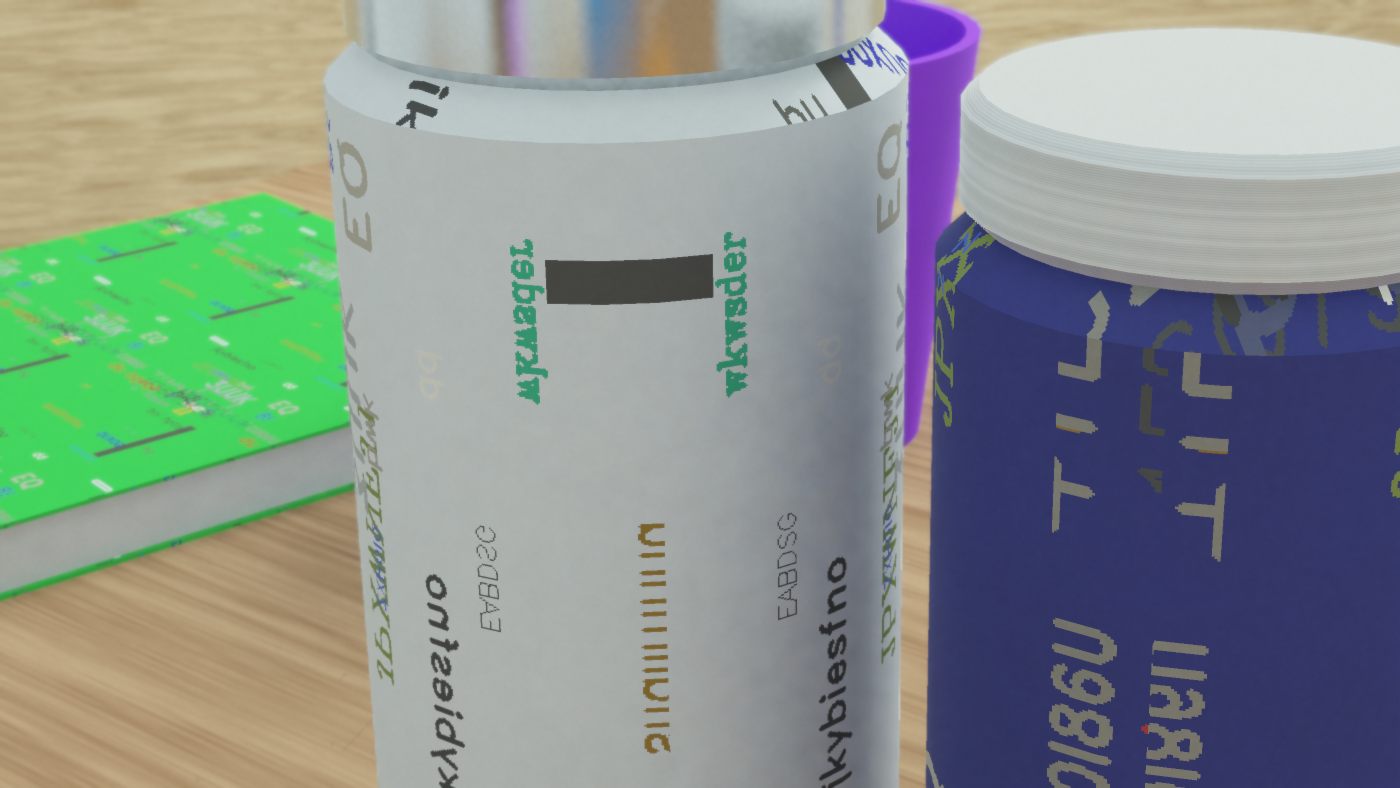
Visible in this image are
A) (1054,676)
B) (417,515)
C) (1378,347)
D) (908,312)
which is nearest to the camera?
(1378,347)

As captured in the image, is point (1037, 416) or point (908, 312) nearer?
point (1037, 416)

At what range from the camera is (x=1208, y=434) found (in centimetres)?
25.1

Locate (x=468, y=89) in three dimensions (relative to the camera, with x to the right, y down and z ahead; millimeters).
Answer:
(-28, -37, 290)

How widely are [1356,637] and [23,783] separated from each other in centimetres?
23.2

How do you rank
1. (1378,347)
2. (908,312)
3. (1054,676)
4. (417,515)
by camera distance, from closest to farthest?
1. (1378,347)
2. (1054,676)
3. (417,515)
4. (908,312)

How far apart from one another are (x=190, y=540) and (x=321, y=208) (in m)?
0.229

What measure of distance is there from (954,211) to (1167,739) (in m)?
0.430

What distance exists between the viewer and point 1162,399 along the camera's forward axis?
0.251 metres

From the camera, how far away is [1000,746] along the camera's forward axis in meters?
0.279

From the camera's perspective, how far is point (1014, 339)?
260 millimetres

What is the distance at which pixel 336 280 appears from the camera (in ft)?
1.935

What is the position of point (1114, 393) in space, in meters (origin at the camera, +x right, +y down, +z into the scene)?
(0.044, 0.000, 0.253)

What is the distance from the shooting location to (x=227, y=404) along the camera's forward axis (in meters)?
0.514

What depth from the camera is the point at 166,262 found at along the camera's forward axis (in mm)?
605

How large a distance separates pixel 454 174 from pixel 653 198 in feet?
0.080

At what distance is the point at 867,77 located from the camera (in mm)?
302

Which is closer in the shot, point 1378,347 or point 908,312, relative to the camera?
point 1378,347

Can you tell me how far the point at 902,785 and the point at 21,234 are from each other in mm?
3071

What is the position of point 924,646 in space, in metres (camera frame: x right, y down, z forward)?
(0.041, 0.046, 0.438)

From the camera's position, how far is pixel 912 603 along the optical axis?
1.491ft

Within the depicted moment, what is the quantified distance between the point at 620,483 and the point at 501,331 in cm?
2.4
